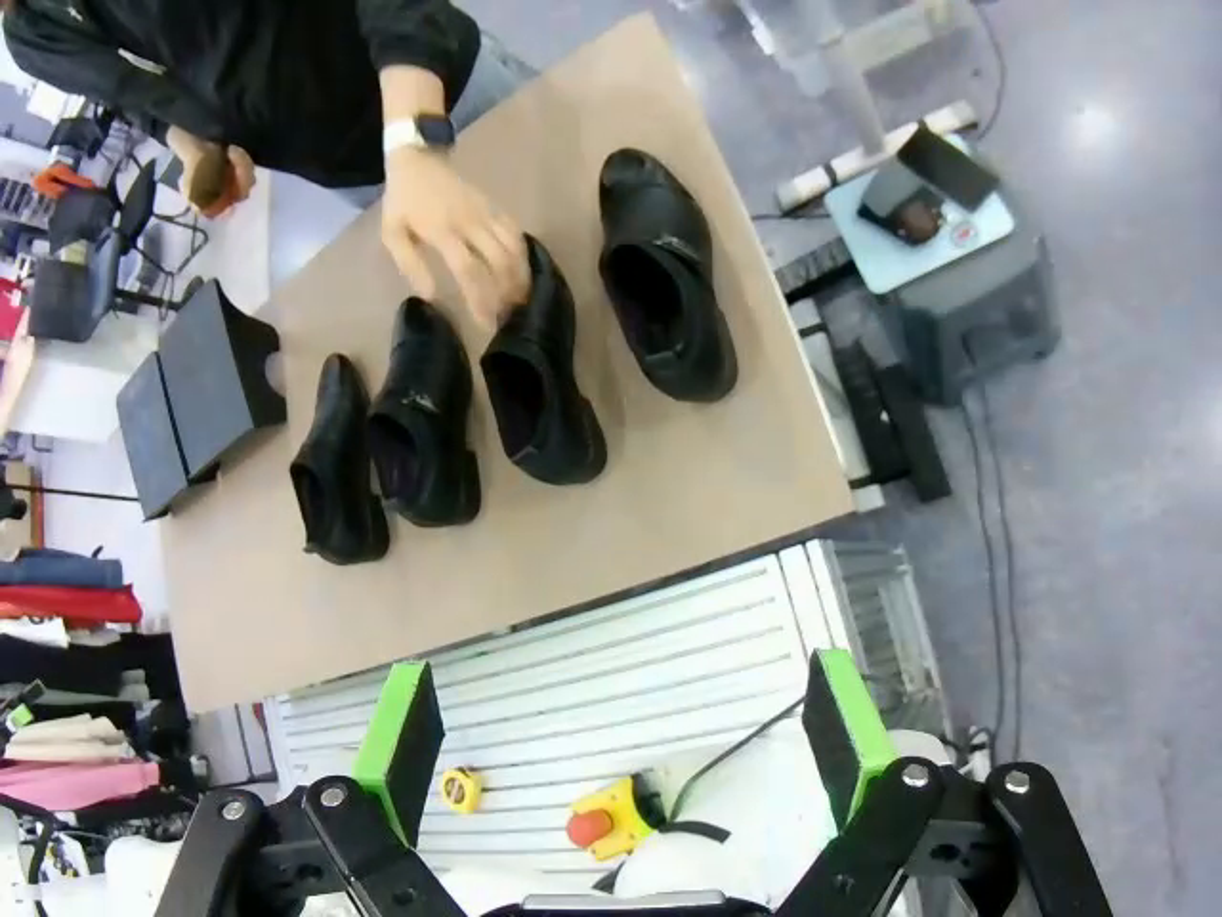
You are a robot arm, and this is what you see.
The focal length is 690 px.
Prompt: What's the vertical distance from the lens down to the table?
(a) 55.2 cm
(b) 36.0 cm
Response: a

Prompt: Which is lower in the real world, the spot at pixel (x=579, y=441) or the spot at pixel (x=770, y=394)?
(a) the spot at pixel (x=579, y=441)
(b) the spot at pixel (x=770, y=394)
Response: b

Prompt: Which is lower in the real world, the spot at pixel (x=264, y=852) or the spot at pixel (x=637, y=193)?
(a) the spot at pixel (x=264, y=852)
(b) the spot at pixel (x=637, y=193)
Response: b

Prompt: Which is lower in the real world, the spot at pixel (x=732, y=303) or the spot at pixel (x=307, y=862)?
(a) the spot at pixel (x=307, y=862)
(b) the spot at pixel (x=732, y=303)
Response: b

